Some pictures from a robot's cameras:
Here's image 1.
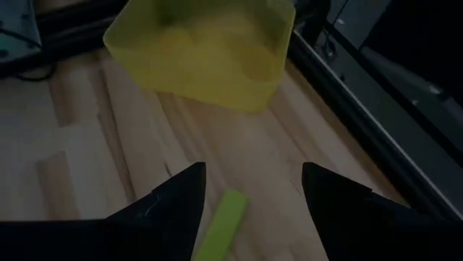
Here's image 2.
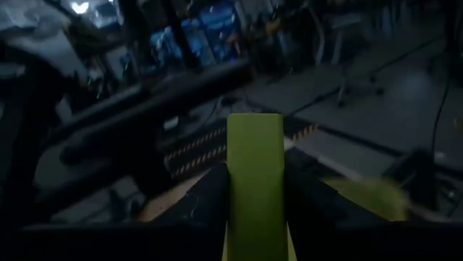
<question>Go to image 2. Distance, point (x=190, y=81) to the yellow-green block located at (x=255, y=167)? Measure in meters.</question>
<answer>0.593 meters</answer>
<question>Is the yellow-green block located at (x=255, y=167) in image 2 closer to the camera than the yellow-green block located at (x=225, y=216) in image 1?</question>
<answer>yes</answer>
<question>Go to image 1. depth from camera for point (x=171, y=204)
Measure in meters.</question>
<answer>0.065 meters</answer>
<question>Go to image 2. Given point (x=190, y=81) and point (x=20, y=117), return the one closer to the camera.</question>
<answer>point (x=20, y=117)</answer>
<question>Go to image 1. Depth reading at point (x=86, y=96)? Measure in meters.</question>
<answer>0.277 meters</answer>
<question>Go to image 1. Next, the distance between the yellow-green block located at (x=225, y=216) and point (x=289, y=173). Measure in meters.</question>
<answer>0.080 meters</answer>
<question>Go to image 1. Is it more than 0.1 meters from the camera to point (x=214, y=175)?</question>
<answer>yes</answer>
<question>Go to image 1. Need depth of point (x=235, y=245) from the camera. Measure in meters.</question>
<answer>0.213 meters</answer>
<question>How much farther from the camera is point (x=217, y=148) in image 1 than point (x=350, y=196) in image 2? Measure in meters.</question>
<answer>0.036 meters</answer>
